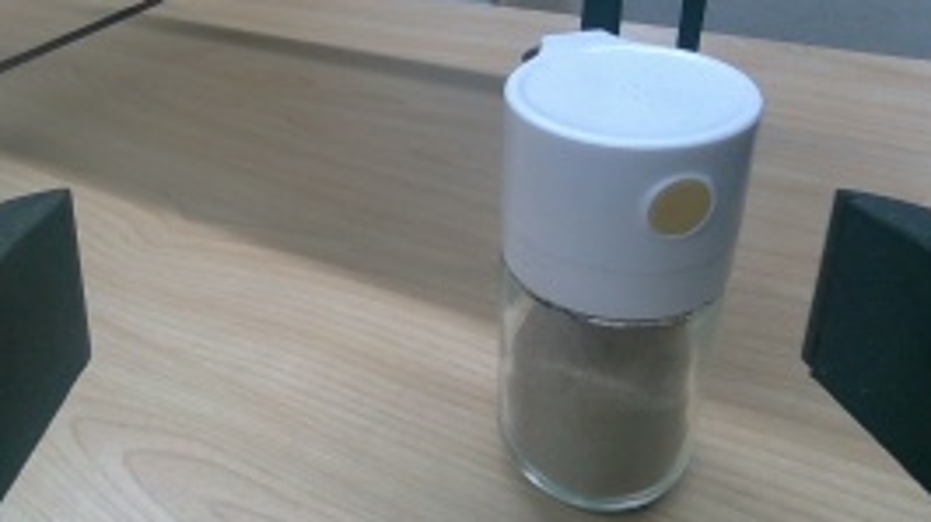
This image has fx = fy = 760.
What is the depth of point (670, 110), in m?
0.212
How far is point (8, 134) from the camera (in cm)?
60.0
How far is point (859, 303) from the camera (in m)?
0.086
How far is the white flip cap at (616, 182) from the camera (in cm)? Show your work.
Actual span ≈ 8.6 cm
Edges: (592, 312), (643, 47)
Span in the image = √((643 − 592)² + (312 − 47)²) = 270 px
Distance = focal length × actual span / span in the image = 760 × 8.6 / 270 = 24.2 cm
